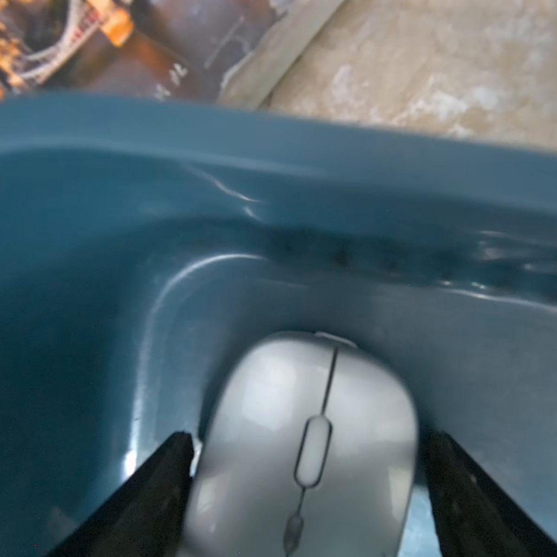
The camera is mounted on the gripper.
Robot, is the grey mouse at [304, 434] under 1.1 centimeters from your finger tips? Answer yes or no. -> no
